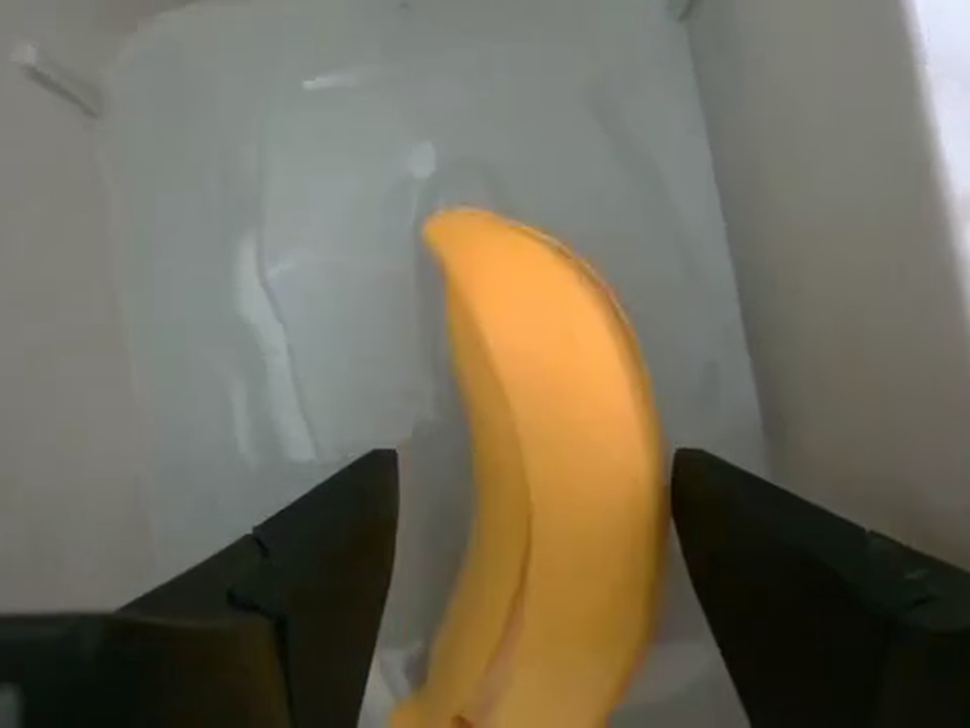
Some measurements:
Is the arm lined up on the translucent grey tupperware at [237, 243], give or take 43 millimetres? Write 1 for yes and 0 for no.
0
my fingertips and the yellow banana at [548, 407]: how far apart, in mm?
About 17 millimetres
what depth is the translucent grey tupperware at [237, 243] at
Measure in mm.
About 125 millimetres
